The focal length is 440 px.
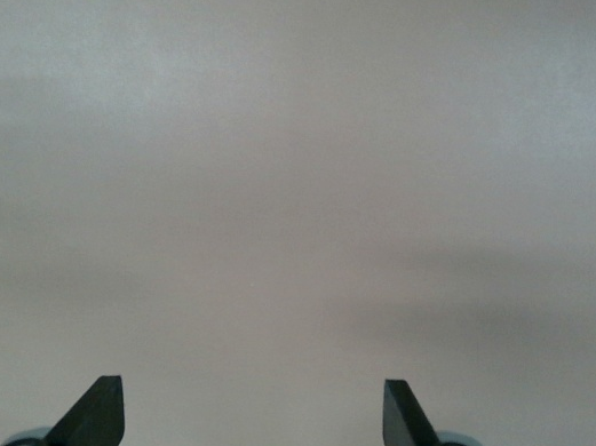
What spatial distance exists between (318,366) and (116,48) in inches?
18.42

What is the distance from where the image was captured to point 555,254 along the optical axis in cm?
54.7

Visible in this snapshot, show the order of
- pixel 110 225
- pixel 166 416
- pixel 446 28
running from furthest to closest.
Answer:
1. pixel 166 416
2. pixel 110 225
3. pixel 446 28

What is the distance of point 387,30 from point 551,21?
18.1 centimetres

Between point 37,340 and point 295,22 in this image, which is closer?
point 295,22

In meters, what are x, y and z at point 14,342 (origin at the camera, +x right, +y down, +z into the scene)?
(-0.389, 0.164, 0.590)

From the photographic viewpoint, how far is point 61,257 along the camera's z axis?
1.853 ft

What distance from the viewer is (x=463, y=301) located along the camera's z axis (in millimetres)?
562

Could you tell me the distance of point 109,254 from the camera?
56.2 cm

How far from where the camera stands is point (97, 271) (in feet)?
1.861

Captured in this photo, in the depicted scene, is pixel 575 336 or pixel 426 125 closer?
pixel 426 125

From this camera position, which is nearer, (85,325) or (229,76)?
(229,76)

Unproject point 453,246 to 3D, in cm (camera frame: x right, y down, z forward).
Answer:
(19.1, 2.9, 54.9)

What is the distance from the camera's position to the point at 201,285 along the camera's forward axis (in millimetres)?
567

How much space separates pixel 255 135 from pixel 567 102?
1.188 ft

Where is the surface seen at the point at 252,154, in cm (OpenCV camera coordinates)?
(-5.5, -8.2, 53.3)

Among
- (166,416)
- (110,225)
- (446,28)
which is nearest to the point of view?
(446,28)

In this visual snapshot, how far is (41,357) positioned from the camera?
1.946 feet

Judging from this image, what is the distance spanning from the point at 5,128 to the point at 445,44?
0.536m

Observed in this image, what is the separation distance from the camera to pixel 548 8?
0.492 meters

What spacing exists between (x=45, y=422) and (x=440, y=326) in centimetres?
56.5

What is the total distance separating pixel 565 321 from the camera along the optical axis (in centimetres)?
56.4

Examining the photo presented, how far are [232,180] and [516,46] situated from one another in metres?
0.359
